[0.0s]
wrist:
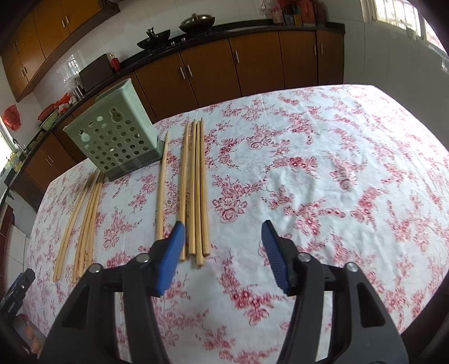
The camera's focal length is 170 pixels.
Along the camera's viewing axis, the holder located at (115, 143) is 9.1 inches out.
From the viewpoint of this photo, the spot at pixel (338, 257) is 5.0 inches away.
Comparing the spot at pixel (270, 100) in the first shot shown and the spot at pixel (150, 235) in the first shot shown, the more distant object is the spot at pixel (270, 100) in the first shot shown.
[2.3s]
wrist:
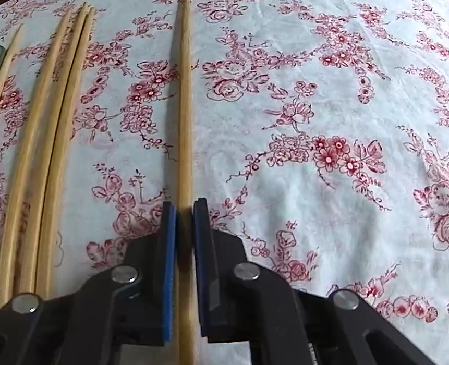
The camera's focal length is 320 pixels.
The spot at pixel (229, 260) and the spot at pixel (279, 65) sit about 5.1 inches from each other.
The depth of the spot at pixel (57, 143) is 5.6 inches.
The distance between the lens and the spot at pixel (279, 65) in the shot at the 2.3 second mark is 7.1 inches.
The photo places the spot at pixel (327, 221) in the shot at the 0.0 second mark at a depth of 6.0 inches.
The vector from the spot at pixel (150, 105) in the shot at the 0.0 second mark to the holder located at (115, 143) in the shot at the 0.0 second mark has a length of 48.4 inches.
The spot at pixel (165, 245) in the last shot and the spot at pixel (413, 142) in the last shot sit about 5.5 inches from each other.
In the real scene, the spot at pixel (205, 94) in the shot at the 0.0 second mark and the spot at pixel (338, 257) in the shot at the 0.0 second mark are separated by 55.5 inches, point to point.
